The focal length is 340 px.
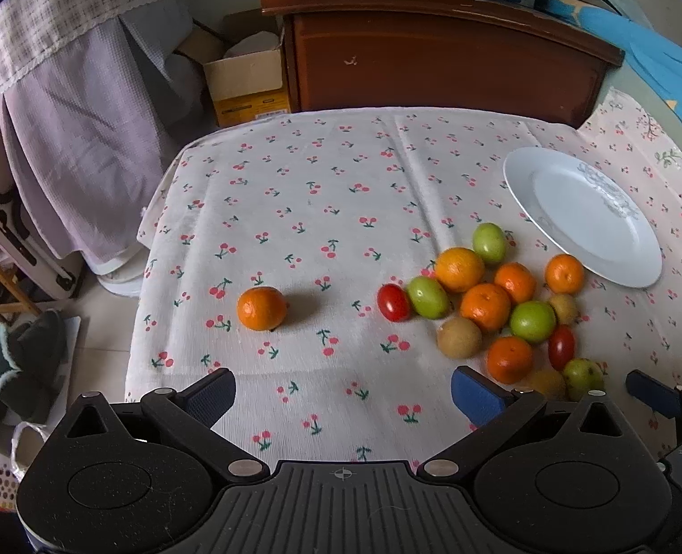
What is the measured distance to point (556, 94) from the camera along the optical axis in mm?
358

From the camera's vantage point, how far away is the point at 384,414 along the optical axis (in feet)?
0.592

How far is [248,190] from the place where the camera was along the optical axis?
30.2 centimetres

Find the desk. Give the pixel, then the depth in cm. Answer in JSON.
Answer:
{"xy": [299, 204], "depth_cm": 28.8}

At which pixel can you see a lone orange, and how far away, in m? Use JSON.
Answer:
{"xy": [262, 308], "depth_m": 0.197}

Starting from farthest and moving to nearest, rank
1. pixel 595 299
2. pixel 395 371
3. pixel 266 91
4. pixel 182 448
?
pixel 266 91
pixel 595 299
pixel 395 371
pixel 182 448

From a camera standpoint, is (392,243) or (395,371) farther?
(392,243)

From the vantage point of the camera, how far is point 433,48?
12.63 inches

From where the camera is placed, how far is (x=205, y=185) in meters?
0.309

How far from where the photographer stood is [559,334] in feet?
0.612

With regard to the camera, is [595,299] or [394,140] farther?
[394,140]

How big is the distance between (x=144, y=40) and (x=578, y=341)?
1.992 ft

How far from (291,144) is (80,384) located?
2.032 feet

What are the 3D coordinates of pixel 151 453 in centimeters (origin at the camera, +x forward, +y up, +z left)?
(5.7, -3.8, 4.2)

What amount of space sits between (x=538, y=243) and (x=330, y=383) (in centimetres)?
21.3

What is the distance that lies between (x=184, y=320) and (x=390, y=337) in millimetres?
142

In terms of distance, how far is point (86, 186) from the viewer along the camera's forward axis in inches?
16.11

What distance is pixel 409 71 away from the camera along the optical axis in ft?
1.147

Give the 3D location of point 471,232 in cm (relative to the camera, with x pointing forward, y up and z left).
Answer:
(26.5, 3.8, -10.9)

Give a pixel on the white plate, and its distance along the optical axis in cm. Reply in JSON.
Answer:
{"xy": [546, 231], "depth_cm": 24.4}
